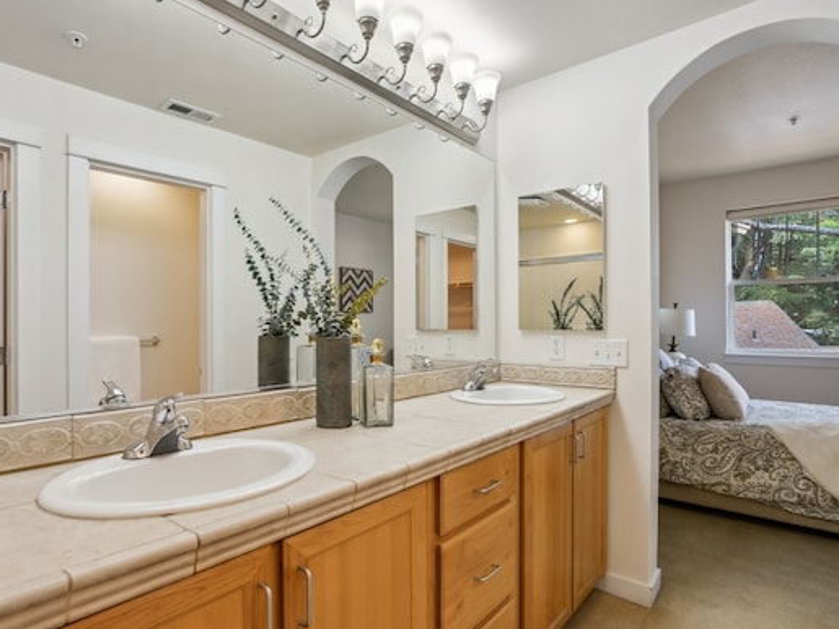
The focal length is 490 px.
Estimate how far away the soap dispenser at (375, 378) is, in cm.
147.1
